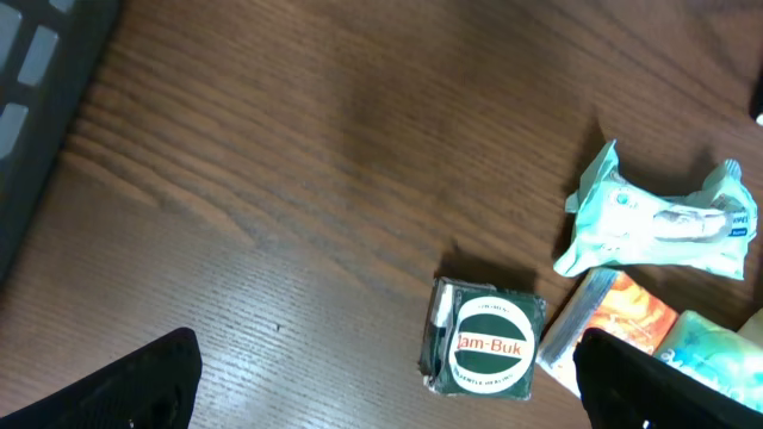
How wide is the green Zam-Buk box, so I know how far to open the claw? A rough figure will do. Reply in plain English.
I'd put it at 6 cm.
